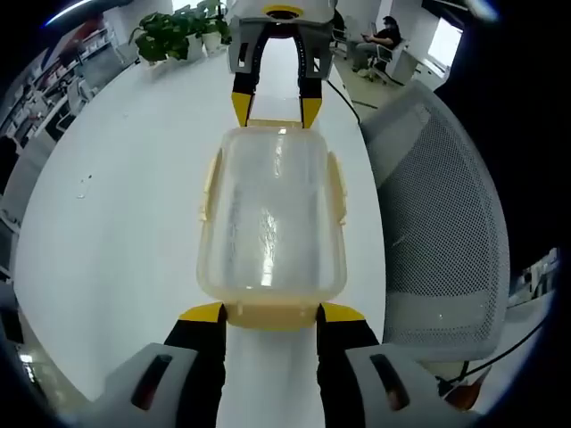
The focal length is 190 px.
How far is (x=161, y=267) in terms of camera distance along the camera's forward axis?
0.206 meters

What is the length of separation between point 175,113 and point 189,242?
12.25 inches

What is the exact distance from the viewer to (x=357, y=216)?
0.833 ft

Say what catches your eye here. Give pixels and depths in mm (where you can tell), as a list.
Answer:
- white table [116, 196]
- side latches [336, 187]
- grey mesh chair [437, 223]
- container [272, 218]: 202 mm

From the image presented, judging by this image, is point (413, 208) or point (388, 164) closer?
point (413, 208)

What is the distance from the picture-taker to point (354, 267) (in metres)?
0.223

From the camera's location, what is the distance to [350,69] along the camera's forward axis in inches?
90.64

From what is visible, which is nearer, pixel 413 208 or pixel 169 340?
pixel 169 340

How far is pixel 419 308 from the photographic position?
0.577ft

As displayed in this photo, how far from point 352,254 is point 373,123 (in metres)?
0.280

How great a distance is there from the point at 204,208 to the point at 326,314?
0.115 m

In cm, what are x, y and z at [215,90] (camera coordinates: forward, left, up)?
(37.5, 16.2, 31.1)

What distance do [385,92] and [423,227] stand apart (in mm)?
3023

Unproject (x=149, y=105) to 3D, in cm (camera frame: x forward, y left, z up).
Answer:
(35.6, 35.7, 30.0)

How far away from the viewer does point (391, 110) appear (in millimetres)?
285

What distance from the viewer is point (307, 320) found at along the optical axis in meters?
0.108

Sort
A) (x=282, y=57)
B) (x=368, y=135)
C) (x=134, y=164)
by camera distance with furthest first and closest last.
1. (x=282, y=57)
2. (x=368, y=135)
3. (x=134, y=164)

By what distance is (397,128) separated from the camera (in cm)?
27.8
